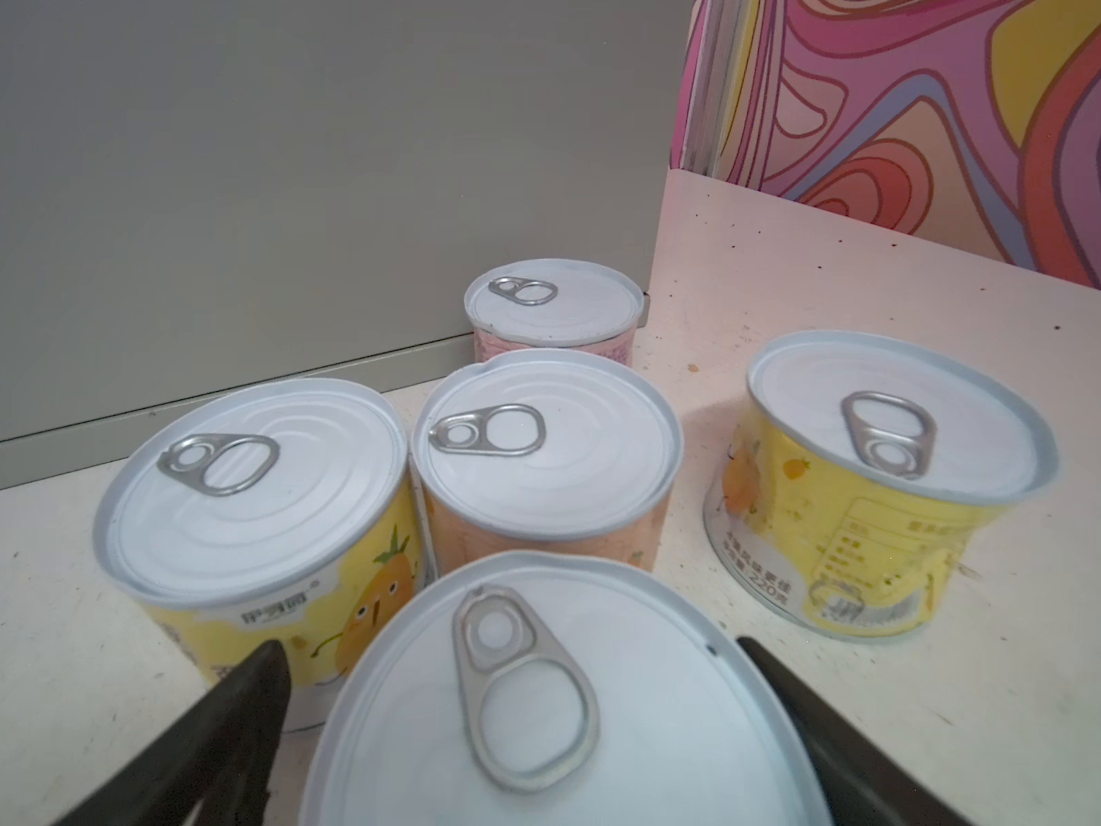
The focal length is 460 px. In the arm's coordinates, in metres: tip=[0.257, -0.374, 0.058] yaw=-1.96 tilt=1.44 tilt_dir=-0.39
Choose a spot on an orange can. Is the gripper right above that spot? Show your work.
Orange can: at (545, 442)
Spot straight below the gripper: (502, 672)
Offset right in the picture ≈ 0.012 m
Offset up in the picture ≈ 0.052 m
Picture right, in the arm's axes = (cos(yaw), sin(yaw)) = (cos(-1.96), sin(-1.96)) = (-0.379, -0.925)
Picture up, in the arm's axes = (-sin(yaw), cos(yaw)) = (0.925, -0.379)
Move = offset right * picture right + offset up * picture up = 0.012 * (-0.379, -0.925) + 0.052 * (0.925, -0.379) = (0.044, -0.031) m
Goal = tip + move = (0.257, -0.374) + (0.044, -0.031) = (0.301, -0.405) m
Length of the move = sqrt(0.044^2 + (-0.031)^2) = 0.054 m
Lined up (within 0.02 m)? 0.054 >= 0.02, so no
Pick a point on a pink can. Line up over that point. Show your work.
Pink can: at (552, 303)
Spot straight below the gripper: (502, 672)
Offset right in the picture ≈ 0.022 m
Offset up in the picture ≈ 0.132 m
Picture right, in the arm's axes = (cos(yaw), sin(yaw)) = (cos(-1.96), sin(-1.96)) = (-0.379, -0.925)
Picture up, in the arm's axes = (-sin(yaw), cos(yaw)) = (0.925, -0.379)
Move = offset right * picture right + offset up * picture up = 0.022 * (-0.379, -0.925) + 0.132 * (0.925, -0.379) = (0.114, -0.070) m
Goal = tip + move = (0.257, -0.374) + (0.114, -0.070) = (0.371, -0.444) m
Length of the move = sqrt(0.114^2 + (-0.070)^2) = 0.134 m
Lined up before moving (within 0.02 m)? 0.134 >= 0.02, so no
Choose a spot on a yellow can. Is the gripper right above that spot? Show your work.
Yellow can: at (252, 486)
Spot straight below the gripper: (502, 672)
Offset right in the picture ≈ -0.064 m
Offset up in the picture ≈ 0.038 m
Picture right, in the arm's axes = (cos(yaw), sin(yaw)) = (cos(-1.96), sin(-1.96)) = (-0.379, -0.925)
Picture up, in the arm's axes = (-sin(yaw), cos(yaw)) = (0.925, -0.379)
Move = offset right * picture right + offset up * picture up = -0.064 * (-0.379, -0.925) + 0.038 * (0.925, -0.379) = (0.059, 0.045) m
Goal = tip + move = (0.257, -0.374) + (0.059, 0.045) = (0.316, -0.329) m
Length of the move = sqrt(0.059^2 + 0.045^2) = 0.074 m
Lined up (within 0.02 m)? 0.074 >= 0.02, so no
